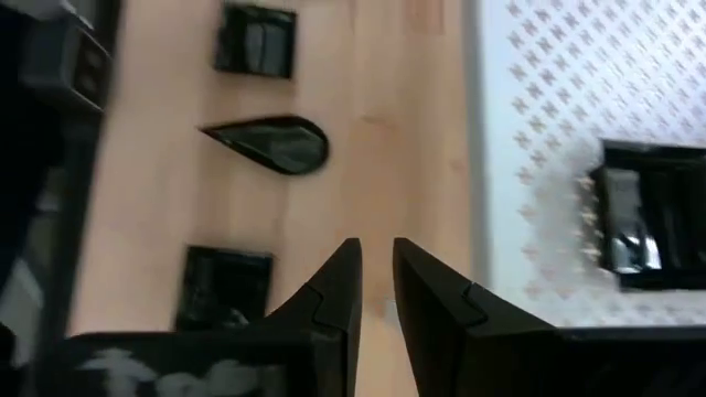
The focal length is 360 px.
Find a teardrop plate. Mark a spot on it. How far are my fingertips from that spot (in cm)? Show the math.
Where the fingertips would meet: pixel (386, 258), depth ≈ 10.9 cm
Teardrop plate: pixel (270, 143), depth ≈ 27.5 cm
Ahead = object depth − fingertip depth = 27.5 − 10.9 = 16.6 cm
Right of the fingertips ≈ -7.2 cm
Down from the fingertips ≈ -5.9 cm
Total distance = √(ahead² + right² + down²) = √(16.6² + (-7.2)² + (-5.9)²) = 19.0 cm
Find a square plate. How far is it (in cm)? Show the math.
Pixel: (225, 288)
Opposite edges: (182, 287), (267, 298)
Apparent size = √((267 − 182)² + (298 − 287)²) = 86 px
Physical size ≈ 5.7 cm
Depth = focal length × physical size / apparent size = 360 × 5.7 / 86 = 23.9 cm
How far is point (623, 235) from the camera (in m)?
0.15
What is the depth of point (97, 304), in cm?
24.6
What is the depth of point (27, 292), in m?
0.24
